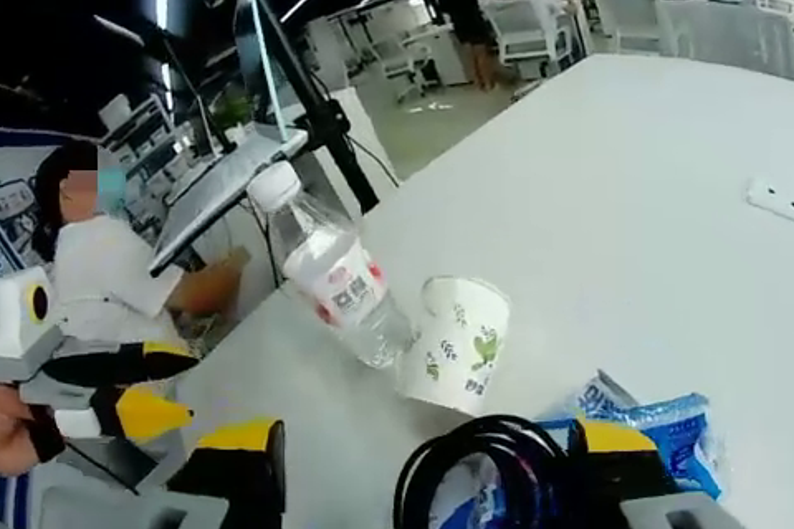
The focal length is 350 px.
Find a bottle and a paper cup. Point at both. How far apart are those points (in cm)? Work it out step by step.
Bottle: at (325, 262), depth ≈ 21.0 cm
Paper cup: at (445, 369), depth ≈ 19.3 cm
Gap in the image plane ≈ 9.5 cm
Depth gap = 21.0 − 19.3 = 1.7 cm
Total distance = √(gap in the image plane² + depth gap²) = √(9.5² + 1.7²) = 9.7 cm
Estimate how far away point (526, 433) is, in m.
0.16
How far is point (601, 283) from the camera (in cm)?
25.5
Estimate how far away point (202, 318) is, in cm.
67.2
